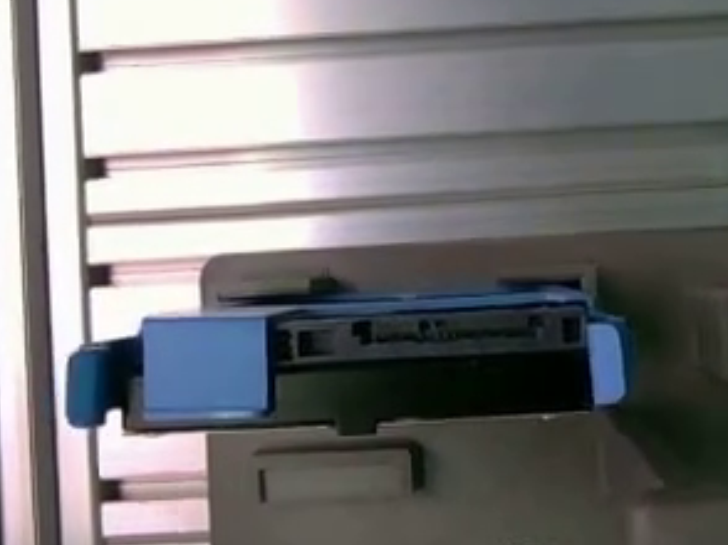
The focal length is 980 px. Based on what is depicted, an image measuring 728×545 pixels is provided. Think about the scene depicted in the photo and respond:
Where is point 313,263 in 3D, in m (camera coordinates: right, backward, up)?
(-0.018, -0.364, 0.004)

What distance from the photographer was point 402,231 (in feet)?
1.197

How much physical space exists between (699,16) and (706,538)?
21.1 cm

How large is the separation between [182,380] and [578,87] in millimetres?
205

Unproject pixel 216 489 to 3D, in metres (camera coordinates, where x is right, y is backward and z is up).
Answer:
(-0.052, -0.369, -0.078)

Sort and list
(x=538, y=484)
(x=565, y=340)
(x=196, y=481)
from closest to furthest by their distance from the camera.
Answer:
1. (x=565, y=340)
2. (x=538, y=484)
3. (x=196, y=481)

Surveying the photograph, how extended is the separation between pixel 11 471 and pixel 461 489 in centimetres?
16.7

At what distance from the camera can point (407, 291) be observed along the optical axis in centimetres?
35.6

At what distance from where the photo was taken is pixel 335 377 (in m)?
0.212

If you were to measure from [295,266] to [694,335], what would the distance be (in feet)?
0.482

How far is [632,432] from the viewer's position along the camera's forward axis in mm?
349

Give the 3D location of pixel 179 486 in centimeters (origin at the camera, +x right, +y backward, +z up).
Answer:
(-6.7, -37.9, -7.9)

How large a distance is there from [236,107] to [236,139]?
1.2cm

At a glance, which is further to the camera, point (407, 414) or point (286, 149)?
point (286, 149)

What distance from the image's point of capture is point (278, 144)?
1.214 ft

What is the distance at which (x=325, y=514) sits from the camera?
0.363m

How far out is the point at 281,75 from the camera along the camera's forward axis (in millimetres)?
369

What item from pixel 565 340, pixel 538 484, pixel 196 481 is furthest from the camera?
pixel 196 481

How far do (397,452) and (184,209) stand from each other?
119 mm

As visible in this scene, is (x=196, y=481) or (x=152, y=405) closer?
(x=152, y=405)

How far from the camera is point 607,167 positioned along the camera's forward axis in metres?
0.354

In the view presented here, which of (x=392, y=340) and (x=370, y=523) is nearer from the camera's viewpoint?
(x=392, y=340)

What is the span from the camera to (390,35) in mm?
363
